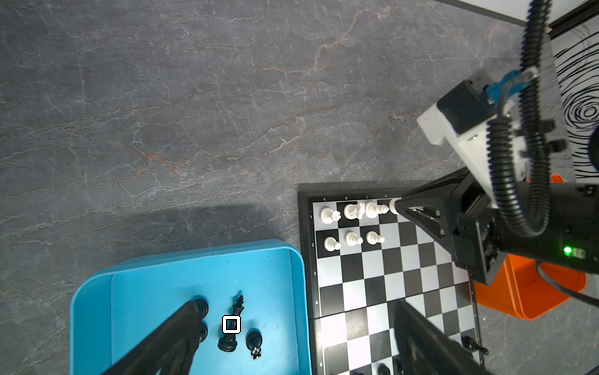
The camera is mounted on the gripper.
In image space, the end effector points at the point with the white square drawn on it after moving down.
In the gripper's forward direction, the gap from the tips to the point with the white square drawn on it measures 7.8 cm.
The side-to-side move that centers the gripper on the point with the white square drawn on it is 6.8 cm to the left.
